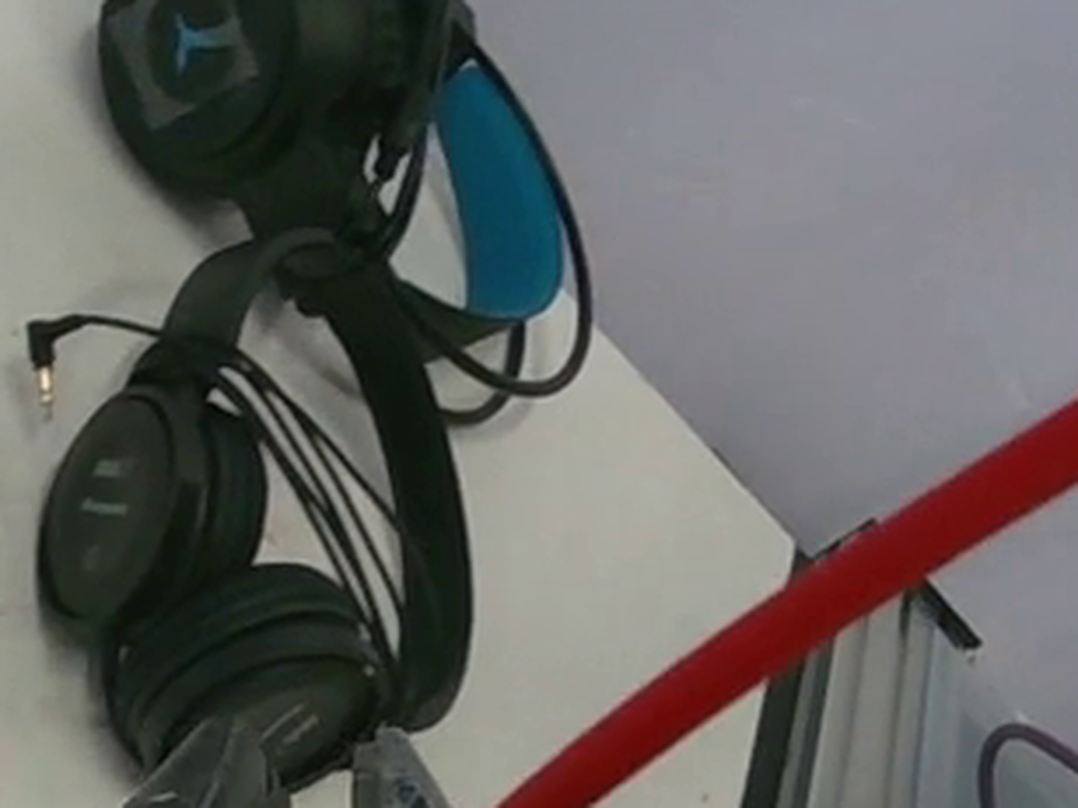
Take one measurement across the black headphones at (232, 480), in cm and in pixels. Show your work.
Real size ≈ 13.1 cm
Edges: (168, 313), (339, 760)
Size in the image = √((339 − 168)² + (760 − 313)²) = 479 px
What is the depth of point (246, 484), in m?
0.388
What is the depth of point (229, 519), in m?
0.382
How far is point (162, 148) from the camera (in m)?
0.505
